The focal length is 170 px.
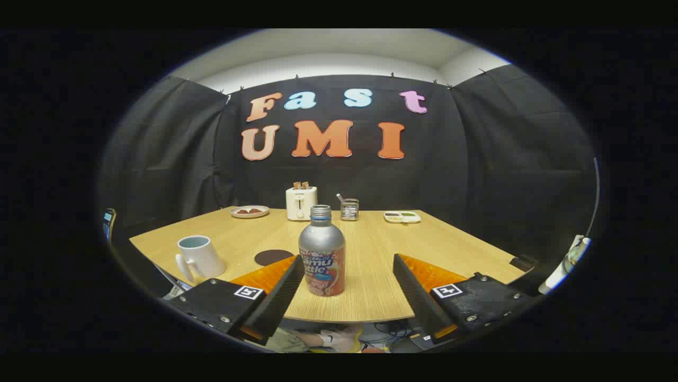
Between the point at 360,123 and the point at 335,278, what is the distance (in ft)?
2.969

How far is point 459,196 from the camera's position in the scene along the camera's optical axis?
0.876 metres

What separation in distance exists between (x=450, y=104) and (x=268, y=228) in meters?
1.295

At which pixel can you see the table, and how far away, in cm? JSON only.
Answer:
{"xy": [450, 241], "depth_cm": 44.7}

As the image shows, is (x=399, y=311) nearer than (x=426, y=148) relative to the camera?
Yes

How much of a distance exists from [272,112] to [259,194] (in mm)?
585

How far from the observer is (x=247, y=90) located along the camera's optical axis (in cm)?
83.0

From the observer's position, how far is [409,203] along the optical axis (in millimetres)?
949

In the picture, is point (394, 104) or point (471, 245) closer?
point (471, 245)

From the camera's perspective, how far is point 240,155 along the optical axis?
91.6 cm

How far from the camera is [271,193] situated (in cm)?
95.0

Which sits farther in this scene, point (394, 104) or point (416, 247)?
point (394, 104)

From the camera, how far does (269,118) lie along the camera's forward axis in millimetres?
876

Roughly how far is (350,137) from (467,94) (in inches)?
35.27

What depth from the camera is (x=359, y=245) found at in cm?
46.9

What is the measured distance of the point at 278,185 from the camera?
945 mm

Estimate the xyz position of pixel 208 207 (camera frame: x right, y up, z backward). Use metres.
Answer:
(-0.789, -0.064, -0.783)

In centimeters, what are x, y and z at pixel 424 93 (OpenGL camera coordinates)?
(51.4, 76.8, -82.5)
